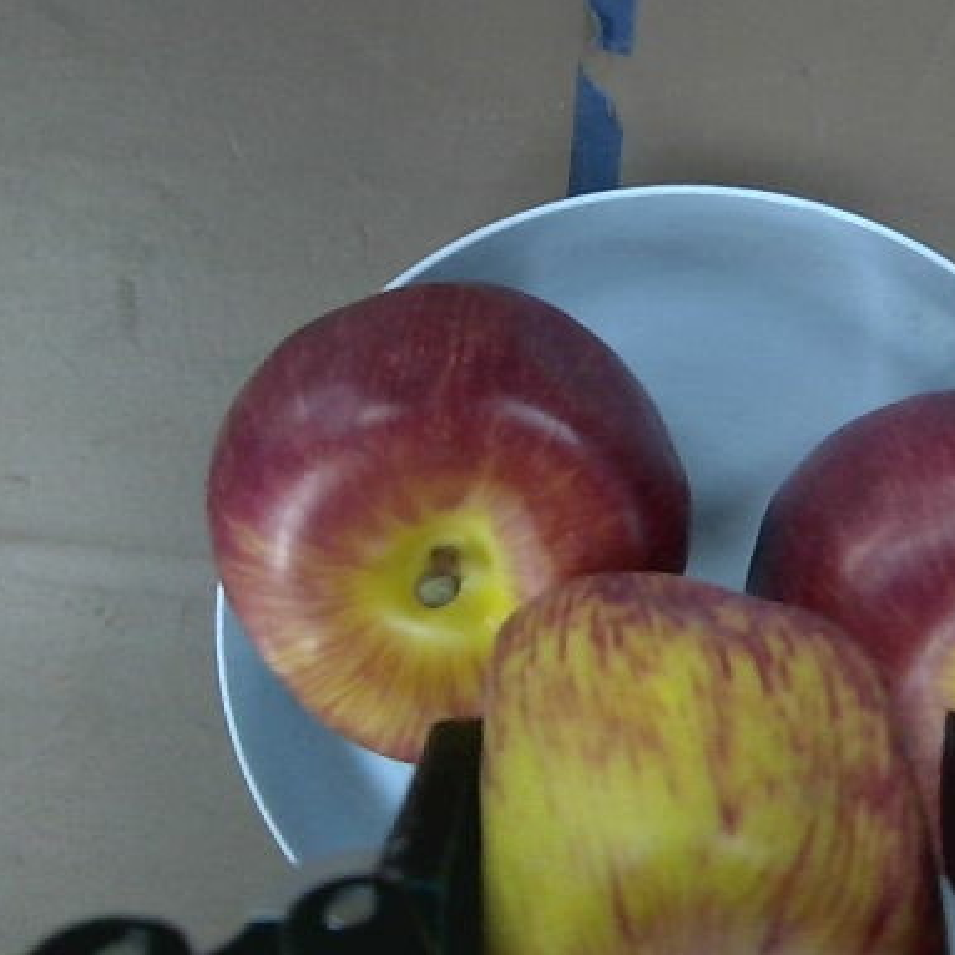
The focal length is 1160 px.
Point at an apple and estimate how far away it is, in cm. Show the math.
Position in the image: (437, 455)
Opposite edges: (242, 625), (618, 358)
Size in the image = sqrt((618 - 242)^2 + (625 - 358)^2) = 461 px
True size: about 7.1 cm
Distance = focal length * true size / size in the image = 1160 * 7.1 / 461 = 17.9 cm
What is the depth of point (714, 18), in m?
0.223
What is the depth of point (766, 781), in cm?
12.8
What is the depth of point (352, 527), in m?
0.168
